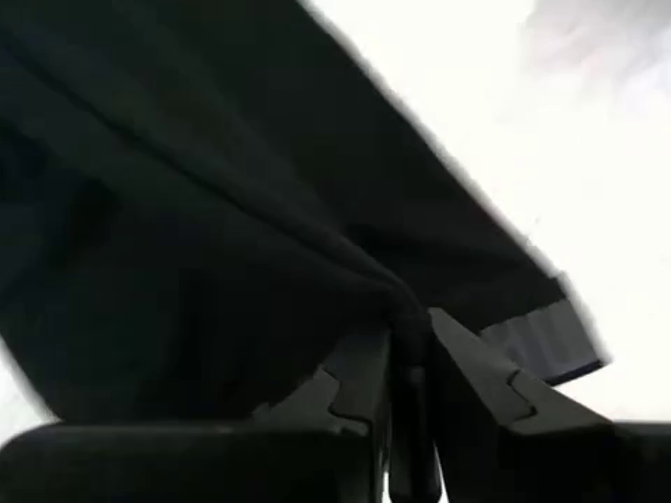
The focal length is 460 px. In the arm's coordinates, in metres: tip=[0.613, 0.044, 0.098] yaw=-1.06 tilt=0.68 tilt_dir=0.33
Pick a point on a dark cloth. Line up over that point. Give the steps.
Dark cloth: at (207, 211)
Going straight down, the gripper lands at: (353, 359)
Offset right in the picture ~ -0.059 m
Offset up in the picture ~ 0.048 m
Picture right, in the arm's axes = (cos(yaw), sin(yaw)) = (cos(-1.06), sin(-1.06)) = (0.489, -0.872)
Picture up, in the arm's axes = (-sin(yaw), cos(yaw)) = (0.872, 0.489)
Move = offset right * picture right + offset up * picture up = -0.059 * (0.489, -0.872) + 0.048 * (0.872, 0.489) = (0.013, 0.075) m
New position = tip + move = (0.613, 0.044) + (0.013, 0.075) = (0.626, 0.119) m
Length of the move = sqrt(0.013**2 + 0.075**2) = 0.076 m
Lined up already (within 0.02 m)? 0.076 >= 0.02, so no
